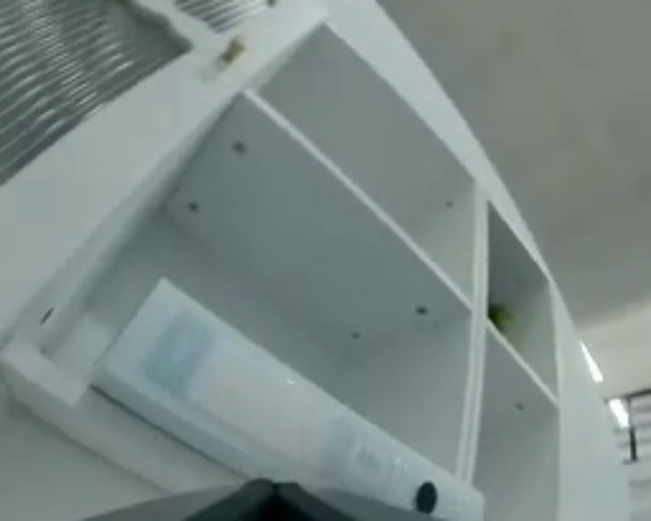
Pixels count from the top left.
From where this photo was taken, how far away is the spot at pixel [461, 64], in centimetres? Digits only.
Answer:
424.8
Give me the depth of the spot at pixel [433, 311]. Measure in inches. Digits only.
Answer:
20.2
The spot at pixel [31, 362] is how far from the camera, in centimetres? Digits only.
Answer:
15.7
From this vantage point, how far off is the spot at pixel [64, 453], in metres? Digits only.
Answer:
0.313
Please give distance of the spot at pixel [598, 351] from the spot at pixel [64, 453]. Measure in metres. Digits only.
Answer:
6.401
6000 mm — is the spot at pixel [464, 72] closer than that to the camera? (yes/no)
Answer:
Yes.
